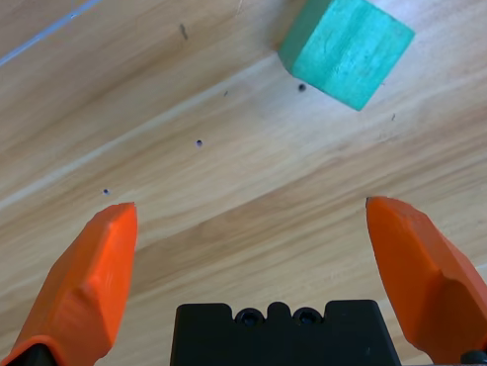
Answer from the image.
Prompt: In this image, is the teal-green cube @ (345, 42) narrower than 4 in?
Response: Yes.

Prompt: What's the distance to the teal-green cube @ (345, 42) from the camera position?
Response: Approx. 6.5 in.

